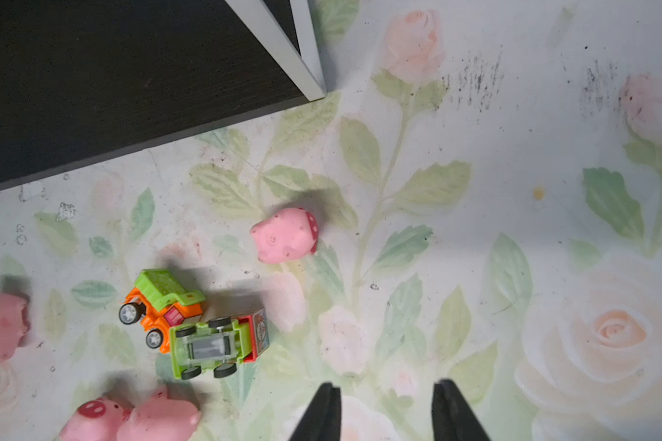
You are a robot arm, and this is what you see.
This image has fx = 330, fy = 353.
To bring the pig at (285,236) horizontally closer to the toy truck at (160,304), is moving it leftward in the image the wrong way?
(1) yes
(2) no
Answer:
2
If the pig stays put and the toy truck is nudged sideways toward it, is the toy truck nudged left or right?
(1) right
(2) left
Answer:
1
